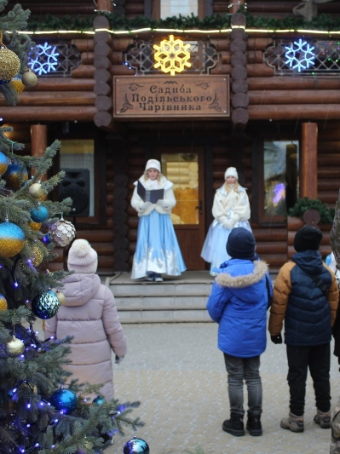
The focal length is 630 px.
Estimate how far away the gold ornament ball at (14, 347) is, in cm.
276.6
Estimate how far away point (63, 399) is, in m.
3.078
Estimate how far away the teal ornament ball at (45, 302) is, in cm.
306.6
